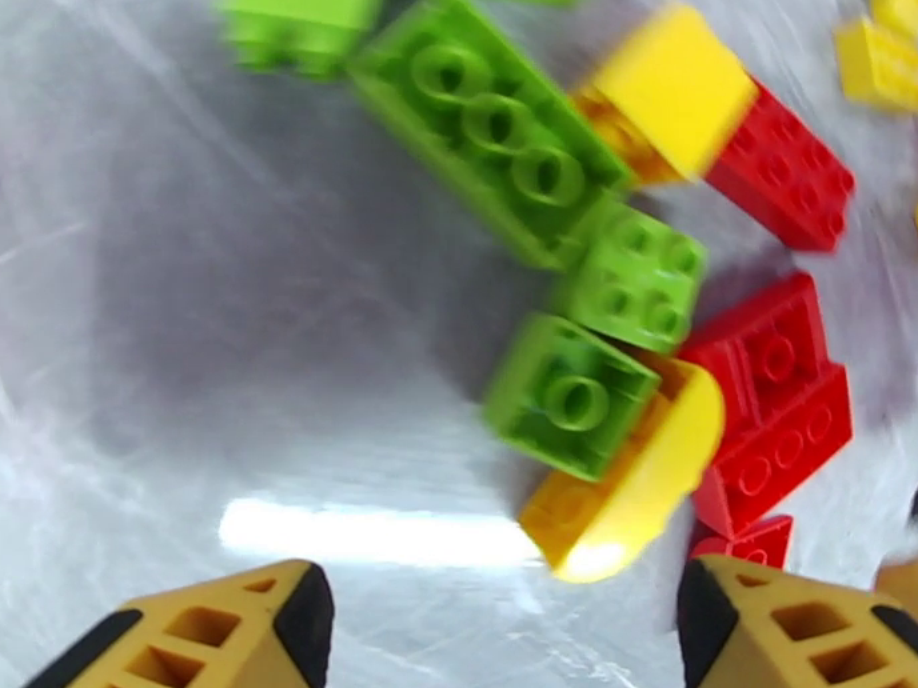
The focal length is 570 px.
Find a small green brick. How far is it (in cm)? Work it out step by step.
Location: (571, 394)
Edge pixels: (505, 361), (629, 435)
Span in the image = √((629 - 505)² + (435 - 361)²) = 144 px
Physical span ≈ 3.6 cm
Distance = focal length · physical span / span in the image = 570 · 3.6 / 144 = 14.2 cm
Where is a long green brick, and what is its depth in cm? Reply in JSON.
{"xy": [491, 127], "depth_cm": 12.4}
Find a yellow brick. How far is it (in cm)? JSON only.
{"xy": [631, 480], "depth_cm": 12.9}
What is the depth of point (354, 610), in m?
0.142
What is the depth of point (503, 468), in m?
0.152
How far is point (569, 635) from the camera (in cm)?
16.7
